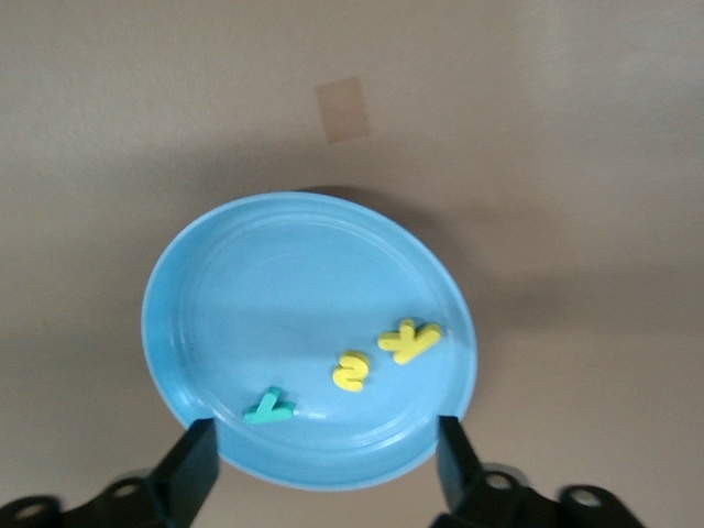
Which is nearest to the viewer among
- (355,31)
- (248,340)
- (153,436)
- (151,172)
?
(355,31)

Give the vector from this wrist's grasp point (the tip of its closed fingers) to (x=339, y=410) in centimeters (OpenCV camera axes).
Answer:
(0.0, 3.2, 11.7)

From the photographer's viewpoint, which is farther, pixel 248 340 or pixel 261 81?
pixel 248 340

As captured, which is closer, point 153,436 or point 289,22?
point 289,22

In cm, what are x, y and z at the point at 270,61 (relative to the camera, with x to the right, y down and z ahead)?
(-4.4, -10.8, 22.0)

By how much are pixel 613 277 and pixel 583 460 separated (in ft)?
0.423

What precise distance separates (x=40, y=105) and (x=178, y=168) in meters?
0.087

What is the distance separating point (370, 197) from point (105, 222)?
166 millimetres

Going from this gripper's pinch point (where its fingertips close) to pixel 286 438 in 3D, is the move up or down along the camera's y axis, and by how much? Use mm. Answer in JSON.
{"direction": "down", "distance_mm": 54}

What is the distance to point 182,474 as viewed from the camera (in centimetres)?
12.2

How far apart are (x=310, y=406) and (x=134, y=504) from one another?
187mm

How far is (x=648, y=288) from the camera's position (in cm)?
23.5

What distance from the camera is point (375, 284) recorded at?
0.247 m

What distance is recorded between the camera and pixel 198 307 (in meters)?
0.262

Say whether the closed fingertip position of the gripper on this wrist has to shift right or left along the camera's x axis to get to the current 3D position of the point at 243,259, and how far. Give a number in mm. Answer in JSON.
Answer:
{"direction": "left", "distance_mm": 55}

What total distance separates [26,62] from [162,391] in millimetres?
204

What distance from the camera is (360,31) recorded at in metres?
0.210

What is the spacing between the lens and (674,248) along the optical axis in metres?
0.226

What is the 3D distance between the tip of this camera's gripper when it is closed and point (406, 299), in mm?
102

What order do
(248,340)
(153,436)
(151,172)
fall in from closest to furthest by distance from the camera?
(151,172) → (248,340) → (153,436)

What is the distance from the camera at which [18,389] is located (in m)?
0.320

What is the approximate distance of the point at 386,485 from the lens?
0.307 m

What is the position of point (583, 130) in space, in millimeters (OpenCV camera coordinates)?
(115, -70, 212)

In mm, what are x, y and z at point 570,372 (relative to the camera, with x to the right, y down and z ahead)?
(131, 63, 258)

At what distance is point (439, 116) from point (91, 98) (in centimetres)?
19.4

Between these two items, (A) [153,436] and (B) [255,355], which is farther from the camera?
(A) [153,436]

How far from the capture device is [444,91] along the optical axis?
0.215 meters
